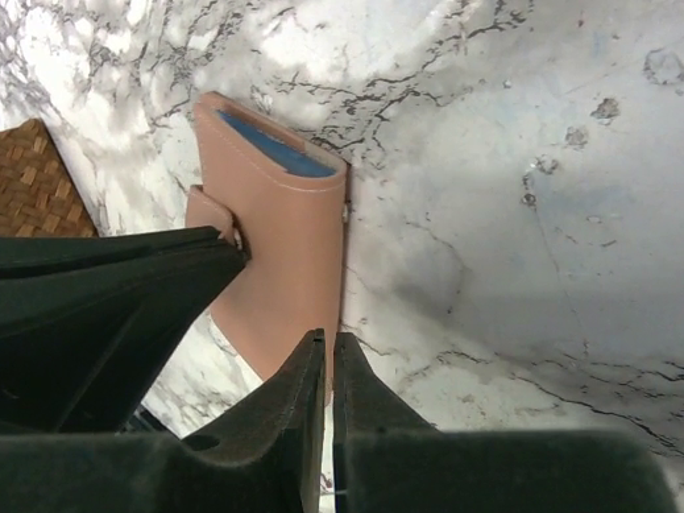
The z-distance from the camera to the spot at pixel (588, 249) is 4.3 in.
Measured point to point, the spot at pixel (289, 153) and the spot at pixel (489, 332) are 3.2 in apart.
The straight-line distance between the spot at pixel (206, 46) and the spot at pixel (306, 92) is 2.2 in.
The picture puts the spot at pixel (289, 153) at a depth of 6.4 in.
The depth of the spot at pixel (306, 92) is 6.2 in.
